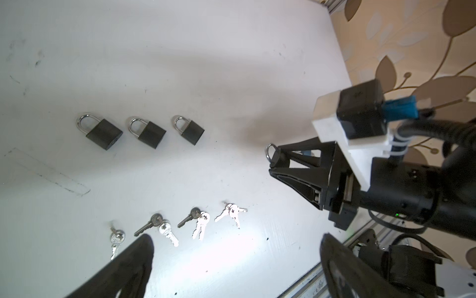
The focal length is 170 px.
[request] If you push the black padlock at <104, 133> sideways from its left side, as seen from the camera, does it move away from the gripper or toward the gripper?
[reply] Toward the gripper
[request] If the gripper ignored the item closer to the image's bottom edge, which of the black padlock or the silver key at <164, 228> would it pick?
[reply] The black padlock
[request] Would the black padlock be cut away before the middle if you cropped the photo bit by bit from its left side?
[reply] Yes
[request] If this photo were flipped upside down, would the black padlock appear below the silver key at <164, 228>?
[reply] Yes
